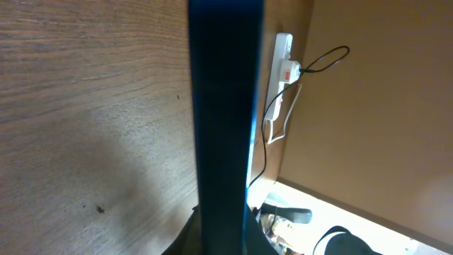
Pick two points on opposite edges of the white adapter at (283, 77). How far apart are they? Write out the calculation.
True size ≈ 5.9 cm
Edge pixels: (270, 75), (295, 79)
Size in the image = sqrt((295 - 270)^2 + (79 - 75)^2) = 25 px
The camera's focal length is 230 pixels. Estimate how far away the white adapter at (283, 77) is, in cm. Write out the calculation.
Depth = focal length * true size / size in the image = 230 * 5.9 / 25 = 54.3 cm
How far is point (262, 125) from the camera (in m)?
0.589
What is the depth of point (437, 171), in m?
0.775
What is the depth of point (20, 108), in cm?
13.1
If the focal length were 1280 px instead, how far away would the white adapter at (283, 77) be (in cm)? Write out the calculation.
Depth = focal length * true size / size in the image = 1280 * 5.9 / 25 = 302.1 cm
